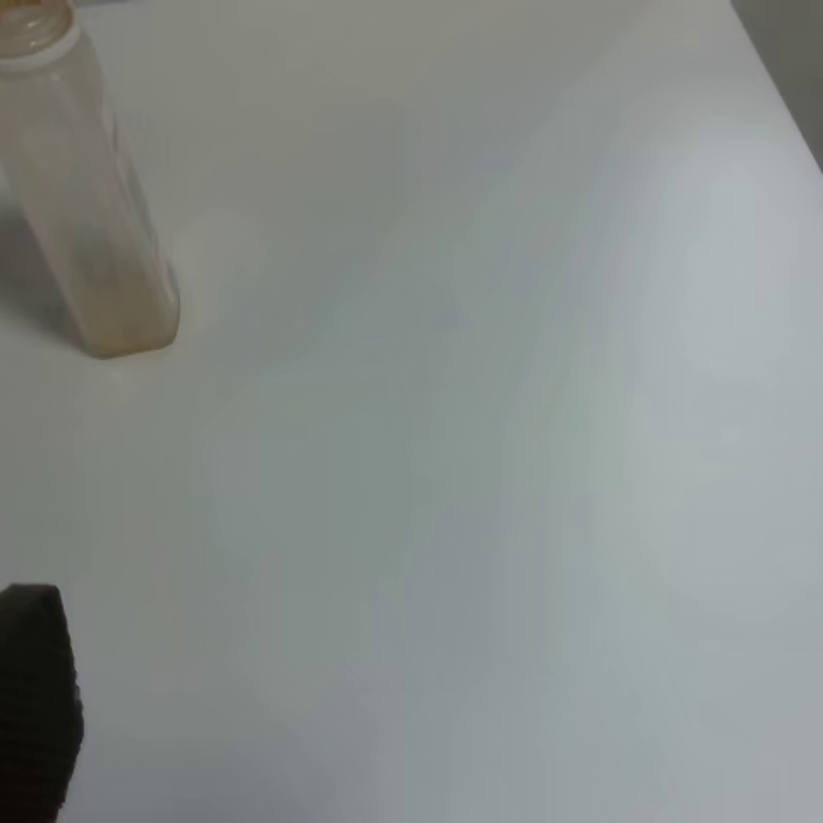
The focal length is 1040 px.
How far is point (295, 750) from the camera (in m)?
0.354
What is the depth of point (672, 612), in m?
0.389
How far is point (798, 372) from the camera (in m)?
0.467
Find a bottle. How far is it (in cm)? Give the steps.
Location: (79, 189)
Edges: (13, 190), (128, 149)
Apparent size = √((128 − 13)² + (190 − 149)²) = 122 px
Real size ≈ 4.6 cm
Distance = focal length × real size ÷ apparent size = 1040 × 4.6 ÷ 122 = 39.2 cm
